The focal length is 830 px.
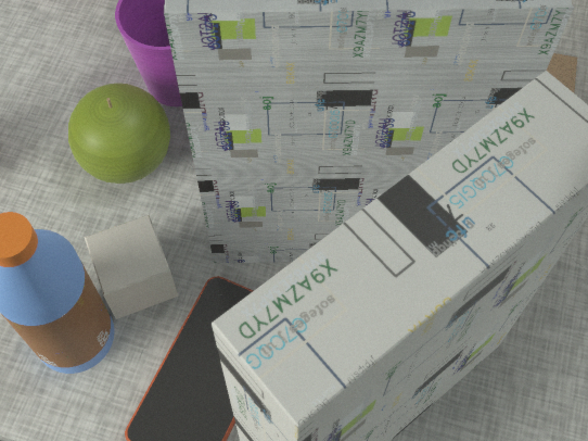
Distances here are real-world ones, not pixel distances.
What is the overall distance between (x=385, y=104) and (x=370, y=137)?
0.034 metres

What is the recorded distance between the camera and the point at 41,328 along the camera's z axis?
1.749 feet

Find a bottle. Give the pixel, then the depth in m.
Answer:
[45,293], 0.507 m

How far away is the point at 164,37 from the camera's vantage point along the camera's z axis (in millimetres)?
729

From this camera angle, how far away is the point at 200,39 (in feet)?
1.370

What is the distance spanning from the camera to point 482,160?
0.374 meters

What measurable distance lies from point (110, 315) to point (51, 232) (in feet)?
0.397

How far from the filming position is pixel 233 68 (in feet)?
1.442

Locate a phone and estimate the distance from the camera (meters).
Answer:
(190, 390), 0.606 meters

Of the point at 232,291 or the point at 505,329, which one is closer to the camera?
the point at 505,329

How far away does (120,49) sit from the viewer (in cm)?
76.0

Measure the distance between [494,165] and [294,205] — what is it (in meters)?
0.224

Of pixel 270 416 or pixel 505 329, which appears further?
pixel 505 329

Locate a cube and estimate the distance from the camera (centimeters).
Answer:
(131, 266), 60.4 centimeters

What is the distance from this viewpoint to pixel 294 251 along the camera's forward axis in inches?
25.35

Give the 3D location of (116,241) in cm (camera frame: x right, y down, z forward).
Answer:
(-13.2, 1.6, 61.4)

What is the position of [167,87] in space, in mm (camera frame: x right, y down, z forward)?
(-107, -113, 699)

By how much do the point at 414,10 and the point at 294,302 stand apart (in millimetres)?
160

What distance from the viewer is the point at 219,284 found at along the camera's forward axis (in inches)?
25.37
